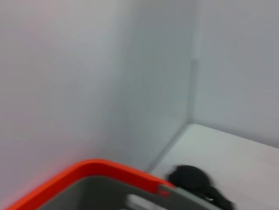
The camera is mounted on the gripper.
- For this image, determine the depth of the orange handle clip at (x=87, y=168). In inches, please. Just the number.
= 15.4
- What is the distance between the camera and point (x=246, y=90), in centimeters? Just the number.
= 75.0
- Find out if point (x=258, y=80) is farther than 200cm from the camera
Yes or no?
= no
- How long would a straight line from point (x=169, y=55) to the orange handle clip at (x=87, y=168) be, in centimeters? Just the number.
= 37.3
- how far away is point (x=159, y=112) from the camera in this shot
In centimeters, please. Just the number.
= 67.0
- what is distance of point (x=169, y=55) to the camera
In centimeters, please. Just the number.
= 65.4
